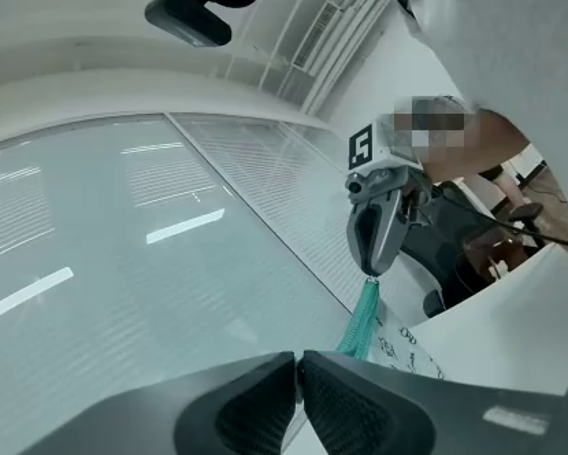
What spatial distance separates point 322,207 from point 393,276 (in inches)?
20.89

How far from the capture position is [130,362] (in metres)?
0.35

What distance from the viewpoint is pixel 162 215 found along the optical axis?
65.2 centimetres

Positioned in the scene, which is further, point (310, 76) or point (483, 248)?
point (310, 76)

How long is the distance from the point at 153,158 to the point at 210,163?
9.95 inches

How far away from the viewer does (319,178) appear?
137.6 centimetres

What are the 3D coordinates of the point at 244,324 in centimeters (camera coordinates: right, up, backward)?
(-11.4, -26.6, -53.3)

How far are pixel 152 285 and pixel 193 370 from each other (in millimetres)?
244

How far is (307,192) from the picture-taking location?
3.836 ft

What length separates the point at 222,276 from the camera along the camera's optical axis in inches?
23.83

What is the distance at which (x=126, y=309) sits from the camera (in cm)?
42.3

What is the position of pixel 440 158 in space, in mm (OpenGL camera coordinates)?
(219, 104, -244)

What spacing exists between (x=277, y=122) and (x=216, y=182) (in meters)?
1.27

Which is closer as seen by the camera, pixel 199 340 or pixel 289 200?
pixel 199 340

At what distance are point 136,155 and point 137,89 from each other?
89.2 cm

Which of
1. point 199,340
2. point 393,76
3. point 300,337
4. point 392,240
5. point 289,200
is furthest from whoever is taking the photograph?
point 393,76

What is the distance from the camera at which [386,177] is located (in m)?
0.23

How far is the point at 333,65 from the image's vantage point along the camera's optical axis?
221.5 centimetres

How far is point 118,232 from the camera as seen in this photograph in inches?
21.32

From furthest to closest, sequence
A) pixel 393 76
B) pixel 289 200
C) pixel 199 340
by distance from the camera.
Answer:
pixel 393 76
pixel 289 200
pixel 199 340

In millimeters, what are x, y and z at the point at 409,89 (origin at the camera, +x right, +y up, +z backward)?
(1490, 1732, -2048)

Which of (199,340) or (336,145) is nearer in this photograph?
(199,340)

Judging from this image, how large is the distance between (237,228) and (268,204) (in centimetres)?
22.6
